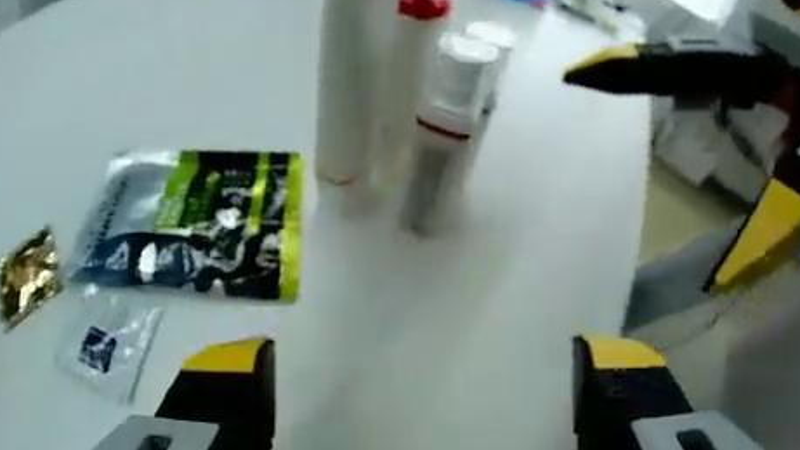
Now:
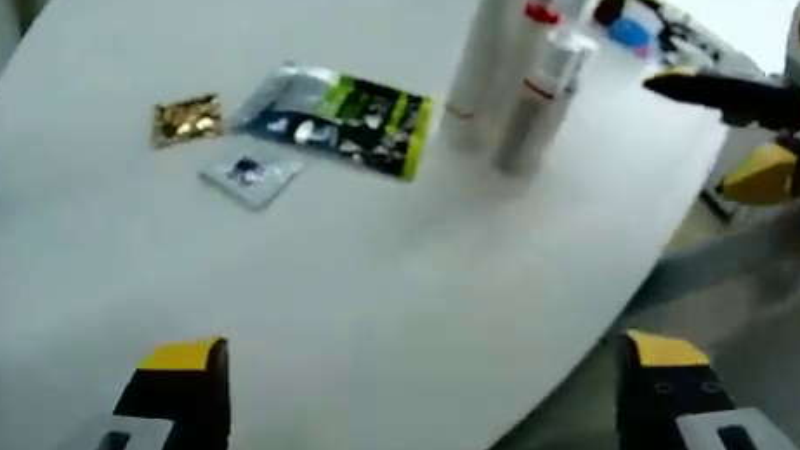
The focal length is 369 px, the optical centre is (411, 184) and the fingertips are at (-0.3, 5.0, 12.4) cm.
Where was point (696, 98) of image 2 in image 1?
[643, 85]
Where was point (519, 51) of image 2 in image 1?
[400, 70]
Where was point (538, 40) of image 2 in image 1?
[426, 51]
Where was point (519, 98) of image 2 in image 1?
[417, 141]
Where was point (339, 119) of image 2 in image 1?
[185, 228]
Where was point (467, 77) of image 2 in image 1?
[335, 128]
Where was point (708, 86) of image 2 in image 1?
[658, 66]
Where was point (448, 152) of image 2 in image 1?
[339, 223]
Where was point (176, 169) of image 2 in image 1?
[29, 359]
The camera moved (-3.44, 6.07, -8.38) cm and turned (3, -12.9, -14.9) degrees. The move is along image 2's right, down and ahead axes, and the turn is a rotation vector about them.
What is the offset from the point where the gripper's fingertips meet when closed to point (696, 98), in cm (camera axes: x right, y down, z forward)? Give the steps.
Same point in image 1: (643, 85)
Lens distortion: too large to triangulate
Estimated depth ≈ 20.9 cm
Right of the camera ≈ 21.3 cm
Down from the camera ≈ -6.4 cm
Offset = (right, down, depth) − fingertips = (21.3, -6.4, 20.9) − (-0.3, 5.0, 12.4) = (21.6, -11.4, 8.5) cm
Would closing now pinch that exact spot? no
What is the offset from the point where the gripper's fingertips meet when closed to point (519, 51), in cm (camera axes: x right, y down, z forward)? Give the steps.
Same point in image 1: (400, 70)
Lens distortion: too large to triangulate
Estimated depth ≈ 28.1 cm
Right of the camera ≈ 8.9 cm
Down from the camera ≈ -10.9 cm
Offset = (right, down, depth) − fingertips = (8.9, -10.9, 28.1) − (-0.3, 5.0, 12.4) = (9.2, -15.9, 15.7) cm
Would closing now pinch that exact spot? no
